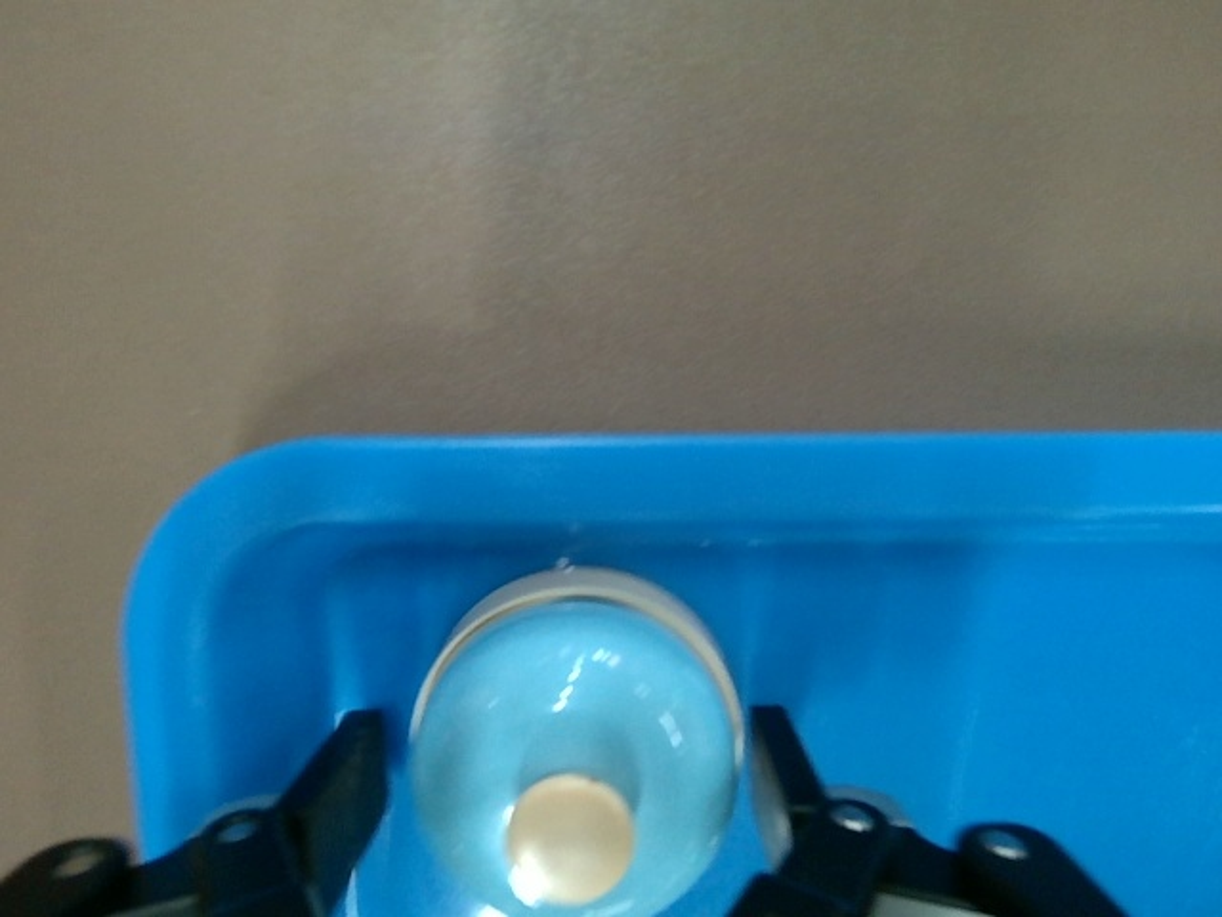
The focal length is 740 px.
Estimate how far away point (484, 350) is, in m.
0.15
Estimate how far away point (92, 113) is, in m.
0.14
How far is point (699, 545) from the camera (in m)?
0.15
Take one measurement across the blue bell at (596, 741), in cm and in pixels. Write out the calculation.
Physical size ~ 5.9 cm
Endpoints: (409, 741), (743, 741)
Size in the image = 743 - 409 = 334 px
